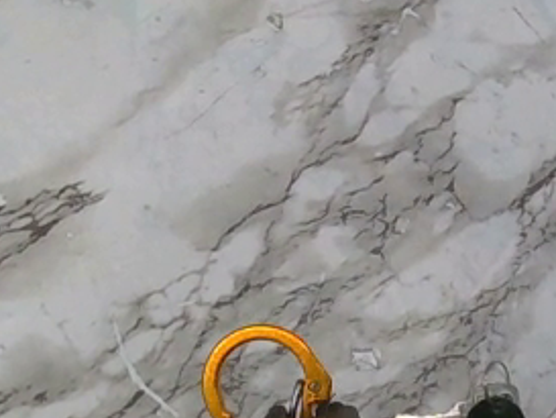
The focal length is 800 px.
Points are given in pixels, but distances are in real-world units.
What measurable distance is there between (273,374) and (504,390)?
8.8cm

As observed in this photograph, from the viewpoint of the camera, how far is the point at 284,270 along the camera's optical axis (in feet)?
0.996

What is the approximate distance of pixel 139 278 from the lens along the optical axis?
298mm

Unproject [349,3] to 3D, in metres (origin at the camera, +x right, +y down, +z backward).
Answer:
(0.031, -0.086, -0.351)

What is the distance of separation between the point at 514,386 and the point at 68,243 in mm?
175

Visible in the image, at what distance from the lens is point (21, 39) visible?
1.083ft

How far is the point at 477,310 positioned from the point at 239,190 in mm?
103

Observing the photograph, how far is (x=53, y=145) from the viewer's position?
12.39 inches

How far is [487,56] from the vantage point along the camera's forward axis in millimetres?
348

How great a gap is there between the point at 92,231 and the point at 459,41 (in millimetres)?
172

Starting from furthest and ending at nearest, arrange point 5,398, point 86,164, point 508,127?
point 508,127, point 86,164, point 5,398

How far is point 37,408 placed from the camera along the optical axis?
0.277m

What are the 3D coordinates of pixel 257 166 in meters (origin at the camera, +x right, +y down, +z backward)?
(-0.007, -0.016, -0.319)

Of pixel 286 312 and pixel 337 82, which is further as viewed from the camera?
pixel 337 82

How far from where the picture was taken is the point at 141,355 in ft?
0.942

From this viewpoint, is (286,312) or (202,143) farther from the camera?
(202,143)

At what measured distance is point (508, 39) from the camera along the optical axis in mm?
352

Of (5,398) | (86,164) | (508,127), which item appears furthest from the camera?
(508,127)

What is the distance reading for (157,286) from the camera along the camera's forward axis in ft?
0.975

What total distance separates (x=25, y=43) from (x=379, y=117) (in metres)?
0.141

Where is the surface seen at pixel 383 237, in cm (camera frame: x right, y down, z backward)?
(4.2, 1.1, -31.2)

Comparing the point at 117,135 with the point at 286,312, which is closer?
the point at 286,312

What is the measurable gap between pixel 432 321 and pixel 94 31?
17.5cm
